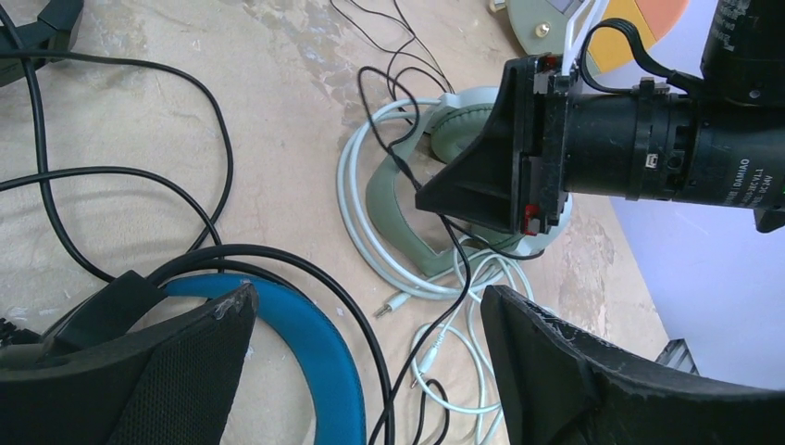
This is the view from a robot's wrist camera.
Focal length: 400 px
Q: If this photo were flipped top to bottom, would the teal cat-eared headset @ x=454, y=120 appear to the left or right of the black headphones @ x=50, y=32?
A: right
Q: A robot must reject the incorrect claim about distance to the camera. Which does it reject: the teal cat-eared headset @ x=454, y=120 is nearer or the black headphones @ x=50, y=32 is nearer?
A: the teal cat-eared headset is nearer
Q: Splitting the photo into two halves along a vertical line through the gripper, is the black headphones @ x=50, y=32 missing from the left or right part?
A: right
